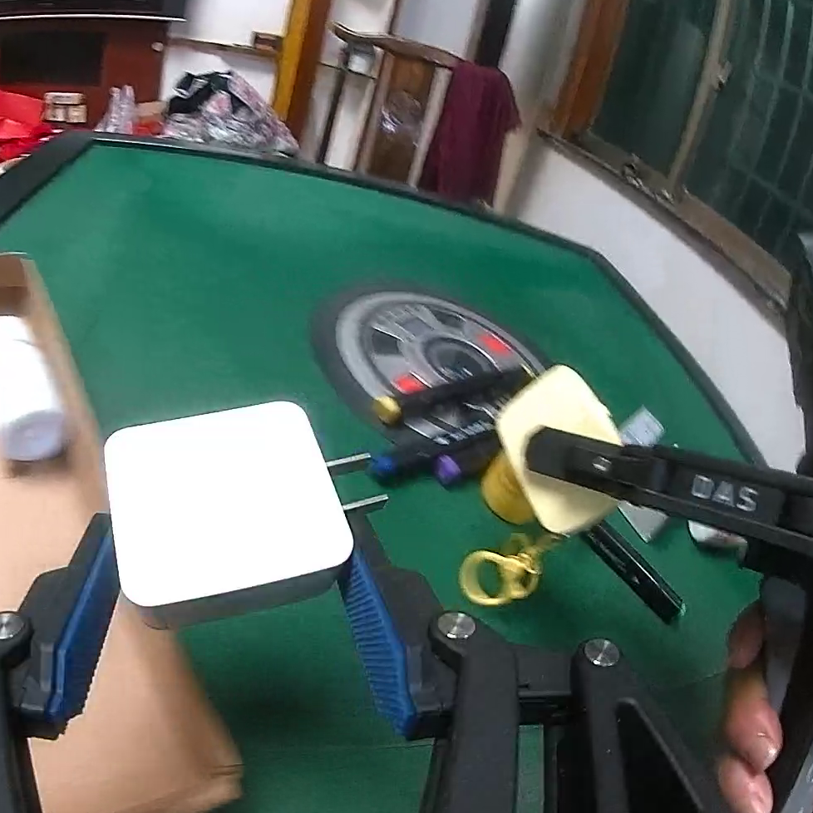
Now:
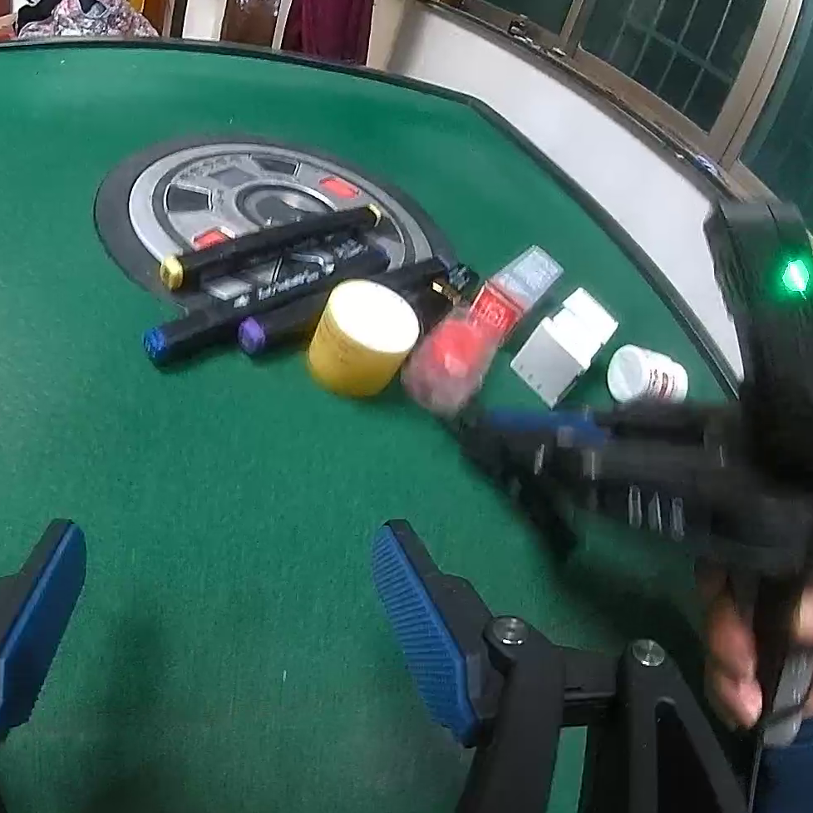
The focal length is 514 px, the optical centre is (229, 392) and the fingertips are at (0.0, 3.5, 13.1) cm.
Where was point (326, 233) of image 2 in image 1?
[491, 388]
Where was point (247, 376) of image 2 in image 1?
[441, 499]
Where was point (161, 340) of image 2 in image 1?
[385, 464]
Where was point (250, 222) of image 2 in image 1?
[435, 371]
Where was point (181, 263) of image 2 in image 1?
[397, 405]
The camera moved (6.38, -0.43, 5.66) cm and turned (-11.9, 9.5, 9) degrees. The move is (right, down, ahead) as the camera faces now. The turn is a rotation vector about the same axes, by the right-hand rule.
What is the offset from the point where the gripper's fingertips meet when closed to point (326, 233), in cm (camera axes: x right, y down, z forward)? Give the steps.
Same point in image 1: (491, 388)
Lens distortion: too large to triangulate
Estimated depth ≈ 28.0 cm
Right of the camera ≈ 5.5 cm
Down from the camera ≈ -9.1 cm
From the fingertips = (right, down, depth) − fingertips = (5.5, -9.1, 28.0) − (0.0, 3.5, 13.1) = (5.5, -12.6, 14.9) cm
Between the fingers? no
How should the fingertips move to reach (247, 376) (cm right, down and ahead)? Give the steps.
Same point in image 1: (441, 499)
Lens distortion: too large to triangulate
Estimated depth ≈ 21.5 cm
Right of the camera = (x − centre x) × depth / focal length = (247 − 229) × 21.5 / 514 = 0.8 cm
Down from the camera = (y − centre y) × depth / focal length = (376 − 392) × 21.5 / 514 = -0.7 cm
From the fingertips = (right, down, depth) − fingertips = (0.8, -0.7, 21.5) − (0.0, 3.5, 13.1) = (0.8, -4.2, 8.4) cm
Between the fingers? no
